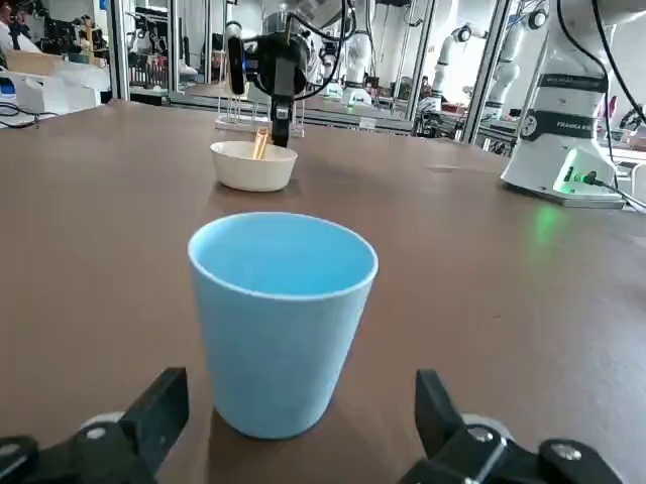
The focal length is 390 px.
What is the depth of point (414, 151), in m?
1.05
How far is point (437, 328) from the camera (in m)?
0.28
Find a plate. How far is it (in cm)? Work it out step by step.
Position in the image: (254, 165)
Endpoints: (214, 166), (293, 166)
Apparent size = 293 - 214 = 79 px
Actual size ~ 10.3 cm
Depth = focal length * actual size / apparent size = 390 * 10.3 / 79 = 50.8 cm
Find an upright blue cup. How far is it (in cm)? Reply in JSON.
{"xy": [282, 321], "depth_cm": 13.2}
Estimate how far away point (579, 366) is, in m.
0.26
